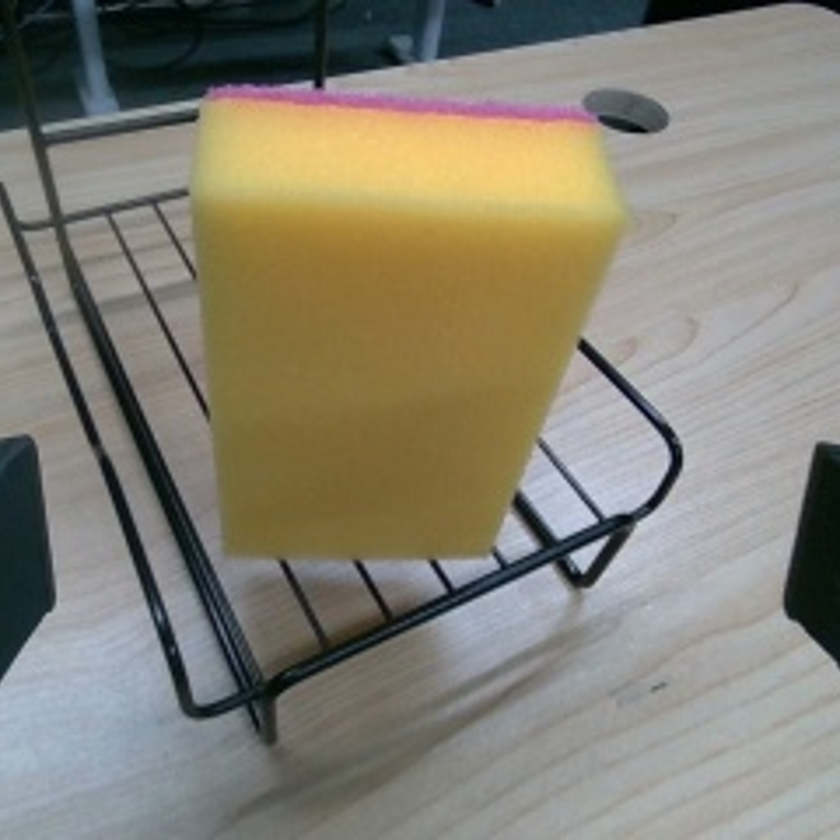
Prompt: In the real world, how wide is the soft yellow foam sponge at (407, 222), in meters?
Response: 0.07 m

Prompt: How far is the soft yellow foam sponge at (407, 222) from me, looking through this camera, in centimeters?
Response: 12 cm

